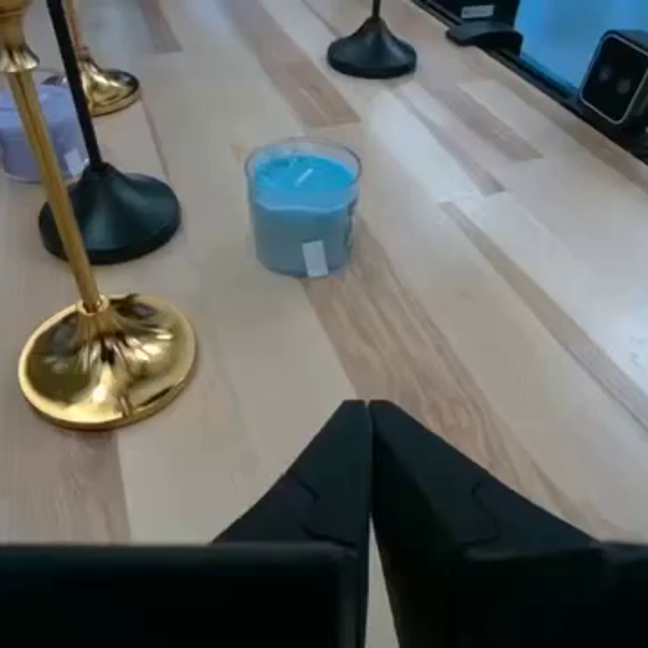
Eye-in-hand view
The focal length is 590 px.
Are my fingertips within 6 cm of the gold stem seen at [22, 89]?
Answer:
Nope
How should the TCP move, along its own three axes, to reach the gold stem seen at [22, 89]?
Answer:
9.0 cm left, 6.3 cm up, 7.3 cm forward
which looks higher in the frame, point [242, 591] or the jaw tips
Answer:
The jaw tips
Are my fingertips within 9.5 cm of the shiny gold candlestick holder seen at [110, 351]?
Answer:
Nope
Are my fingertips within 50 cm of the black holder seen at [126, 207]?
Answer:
Yep
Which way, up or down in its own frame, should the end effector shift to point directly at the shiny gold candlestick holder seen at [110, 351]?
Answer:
Down
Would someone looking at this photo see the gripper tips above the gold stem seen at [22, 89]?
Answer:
Nope
